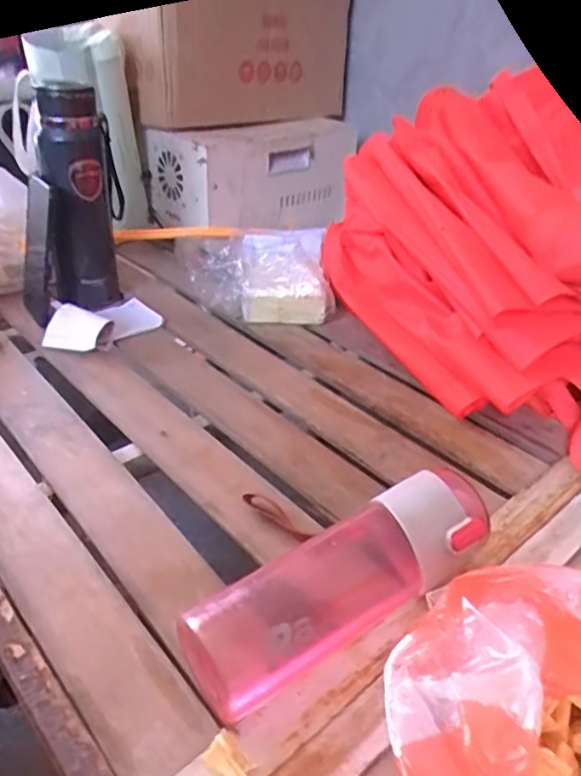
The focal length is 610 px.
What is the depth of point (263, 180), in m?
0.946
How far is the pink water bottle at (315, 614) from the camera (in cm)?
40.2
